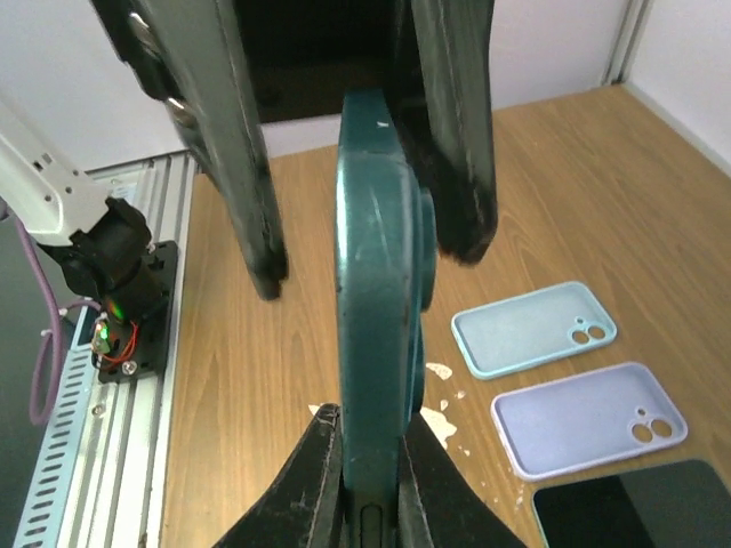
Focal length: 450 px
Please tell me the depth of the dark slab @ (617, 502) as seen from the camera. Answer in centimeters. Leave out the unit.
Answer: 34.3
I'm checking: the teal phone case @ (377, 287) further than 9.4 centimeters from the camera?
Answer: No.
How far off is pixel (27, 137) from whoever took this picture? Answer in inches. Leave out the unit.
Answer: 14.2
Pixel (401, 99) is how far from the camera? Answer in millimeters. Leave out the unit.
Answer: 123
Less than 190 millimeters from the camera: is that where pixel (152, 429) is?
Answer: No.
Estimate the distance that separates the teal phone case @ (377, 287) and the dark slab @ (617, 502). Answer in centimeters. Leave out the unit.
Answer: 39.5
